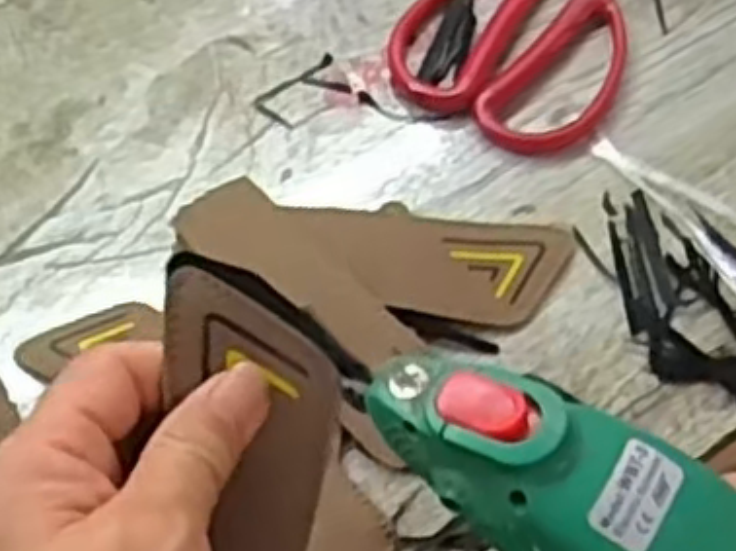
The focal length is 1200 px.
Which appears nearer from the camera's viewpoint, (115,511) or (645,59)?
(115,511)

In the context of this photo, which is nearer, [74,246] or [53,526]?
[53,526]

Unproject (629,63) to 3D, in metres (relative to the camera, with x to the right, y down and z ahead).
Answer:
(0.117, -0.095, 0.530)

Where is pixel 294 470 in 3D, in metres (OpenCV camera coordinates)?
(-0.019, 0.050, 0.310)

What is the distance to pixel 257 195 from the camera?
1.621 feet

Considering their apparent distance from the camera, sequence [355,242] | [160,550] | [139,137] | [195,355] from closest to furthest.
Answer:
1. [160,550]
2. [195,355]
3. [355,242]
4. [139,137]

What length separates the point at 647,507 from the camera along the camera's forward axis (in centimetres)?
26.9

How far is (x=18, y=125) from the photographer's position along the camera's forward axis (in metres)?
0.524

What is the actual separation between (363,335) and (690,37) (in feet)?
0.719

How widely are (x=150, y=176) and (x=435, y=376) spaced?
25.3cm

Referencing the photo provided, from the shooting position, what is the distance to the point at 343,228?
1.547ft

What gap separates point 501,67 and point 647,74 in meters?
0.066

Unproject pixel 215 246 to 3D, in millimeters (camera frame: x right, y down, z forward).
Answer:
(-59, -11, 475)

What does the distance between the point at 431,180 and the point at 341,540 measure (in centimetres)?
16.2

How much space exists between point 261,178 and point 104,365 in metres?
0.223

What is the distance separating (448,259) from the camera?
0.466 meters

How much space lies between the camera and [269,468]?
30.9cm

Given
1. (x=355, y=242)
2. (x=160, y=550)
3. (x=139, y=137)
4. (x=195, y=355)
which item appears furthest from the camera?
(x=139, y=137)

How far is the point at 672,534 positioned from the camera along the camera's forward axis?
270 millimetres

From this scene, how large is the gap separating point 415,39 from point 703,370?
19.9 centimetres

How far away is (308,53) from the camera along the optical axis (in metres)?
0.540

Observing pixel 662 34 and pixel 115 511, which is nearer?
pixel 115 511

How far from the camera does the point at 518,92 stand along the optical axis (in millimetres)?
519
